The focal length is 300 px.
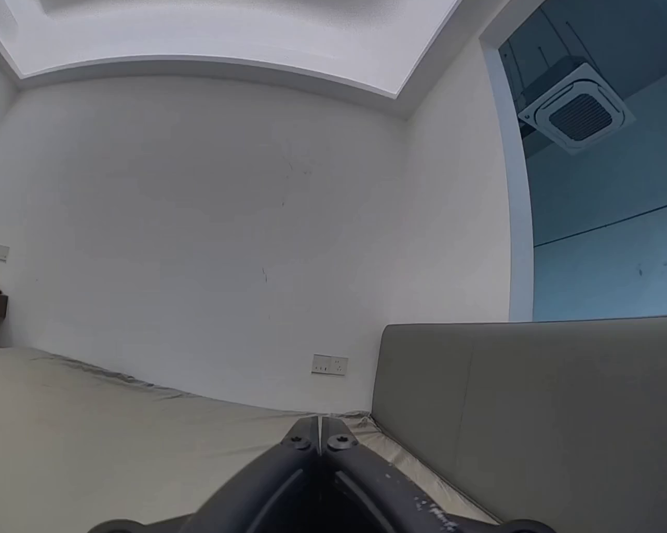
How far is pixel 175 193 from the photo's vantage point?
1.41 meters

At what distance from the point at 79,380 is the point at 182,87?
178.2 centimetres

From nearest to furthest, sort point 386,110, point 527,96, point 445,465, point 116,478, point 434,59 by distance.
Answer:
point 116,478
point 445,465
point 434,59
point 386,110
point 527,96

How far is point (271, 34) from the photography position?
59.69 inches

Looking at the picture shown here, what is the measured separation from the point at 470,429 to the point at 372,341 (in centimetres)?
85.1

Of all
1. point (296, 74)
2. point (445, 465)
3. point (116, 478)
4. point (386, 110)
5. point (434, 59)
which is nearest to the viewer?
point (116, 478)

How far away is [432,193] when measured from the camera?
53.52 inches

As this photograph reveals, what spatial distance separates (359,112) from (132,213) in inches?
58.95

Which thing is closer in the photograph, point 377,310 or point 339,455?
point 339,455

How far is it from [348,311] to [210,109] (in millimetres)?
1456

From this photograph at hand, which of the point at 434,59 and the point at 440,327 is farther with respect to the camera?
the point at 434,59

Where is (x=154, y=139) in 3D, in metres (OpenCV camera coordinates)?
(-1.036, -0.770, 1.434)

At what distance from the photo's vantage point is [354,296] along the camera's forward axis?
1.52 metres

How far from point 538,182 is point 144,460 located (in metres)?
7.36

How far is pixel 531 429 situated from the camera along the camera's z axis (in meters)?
0.48

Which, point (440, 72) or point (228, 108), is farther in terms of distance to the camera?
point (228, 108)

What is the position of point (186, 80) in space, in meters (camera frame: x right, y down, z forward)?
(-0.951, -1.252, 1.549)

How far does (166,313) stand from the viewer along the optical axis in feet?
4.23

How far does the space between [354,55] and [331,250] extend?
49.98 inches

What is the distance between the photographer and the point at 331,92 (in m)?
1.69

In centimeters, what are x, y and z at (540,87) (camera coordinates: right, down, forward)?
(216.6, -193.8, 225.3)

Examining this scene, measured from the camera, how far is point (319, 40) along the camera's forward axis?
151.4cm

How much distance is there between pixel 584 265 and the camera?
4.01 meters
